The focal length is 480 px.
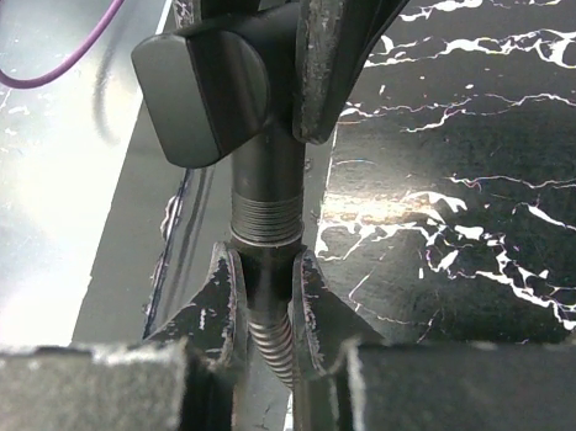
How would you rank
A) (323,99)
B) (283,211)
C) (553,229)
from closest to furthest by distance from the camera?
(323,99) < (283,211) < (553,229)

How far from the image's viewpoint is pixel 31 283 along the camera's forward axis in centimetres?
36.4

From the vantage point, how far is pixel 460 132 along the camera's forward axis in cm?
29.0

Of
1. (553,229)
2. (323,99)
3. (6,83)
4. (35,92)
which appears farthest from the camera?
(35,92)

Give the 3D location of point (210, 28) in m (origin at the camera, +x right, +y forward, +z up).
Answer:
(-0.014, 0.085, 0.034)

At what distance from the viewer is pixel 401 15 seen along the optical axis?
32.9 cm

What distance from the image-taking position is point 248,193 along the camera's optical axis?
124 mm

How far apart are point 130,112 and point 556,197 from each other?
0.308 meters

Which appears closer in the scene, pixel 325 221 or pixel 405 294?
pixel 405 294

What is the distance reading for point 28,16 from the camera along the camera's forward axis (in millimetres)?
473

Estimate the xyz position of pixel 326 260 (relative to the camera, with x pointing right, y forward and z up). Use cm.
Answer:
(2.3, 29.4, -2.7)

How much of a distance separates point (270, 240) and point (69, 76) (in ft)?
1.229

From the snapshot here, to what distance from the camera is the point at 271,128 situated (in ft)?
0.360

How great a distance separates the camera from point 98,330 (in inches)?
12.96

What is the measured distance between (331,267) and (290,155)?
0.181 metres

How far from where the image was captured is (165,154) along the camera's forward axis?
0.300 ft

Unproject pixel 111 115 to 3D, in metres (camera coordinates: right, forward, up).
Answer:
(-0.145, 0.390, 0.083)

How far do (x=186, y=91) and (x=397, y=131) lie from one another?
0.785ft

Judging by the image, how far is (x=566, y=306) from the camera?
0.245m

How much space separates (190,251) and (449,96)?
195 millimetres

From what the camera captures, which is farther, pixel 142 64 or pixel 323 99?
pixel 323 99

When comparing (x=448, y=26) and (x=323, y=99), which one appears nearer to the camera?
(x=323, y=99)

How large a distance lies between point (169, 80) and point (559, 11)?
298 millimetres
